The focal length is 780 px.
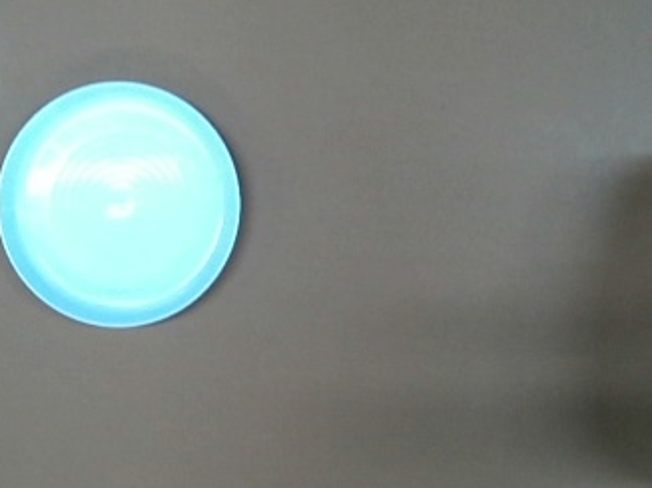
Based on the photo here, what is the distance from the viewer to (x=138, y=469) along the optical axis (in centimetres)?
59.7

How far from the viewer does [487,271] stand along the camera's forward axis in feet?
2.015

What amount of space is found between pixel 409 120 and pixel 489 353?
0.191m

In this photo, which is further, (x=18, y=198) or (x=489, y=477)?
(x=489, y=477)

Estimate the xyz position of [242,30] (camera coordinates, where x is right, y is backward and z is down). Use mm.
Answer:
(-66, -594, -165)

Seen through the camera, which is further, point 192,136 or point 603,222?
point 603,222

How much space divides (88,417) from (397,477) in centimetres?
24.7

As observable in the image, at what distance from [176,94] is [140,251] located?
0.125 meters

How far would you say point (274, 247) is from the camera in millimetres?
601

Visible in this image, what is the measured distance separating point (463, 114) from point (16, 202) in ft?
1.148

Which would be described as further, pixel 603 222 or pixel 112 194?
pixel 603 222

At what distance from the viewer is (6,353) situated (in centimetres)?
58.6

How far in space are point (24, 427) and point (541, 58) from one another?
0.495 m

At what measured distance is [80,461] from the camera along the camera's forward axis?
593mm

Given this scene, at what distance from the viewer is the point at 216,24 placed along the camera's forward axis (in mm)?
593

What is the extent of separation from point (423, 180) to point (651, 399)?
247mm

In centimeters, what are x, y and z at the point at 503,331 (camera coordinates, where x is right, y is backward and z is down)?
(13.6, -61.6, 6.8)

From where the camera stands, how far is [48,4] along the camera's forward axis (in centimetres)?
58.2

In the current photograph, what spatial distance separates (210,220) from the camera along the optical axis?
1.927 ft

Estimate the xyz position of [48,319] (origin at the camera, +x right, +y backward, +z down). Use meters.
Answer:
(-0.218, -0.588, 0.060)

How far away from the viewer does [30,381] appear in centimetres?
58.8
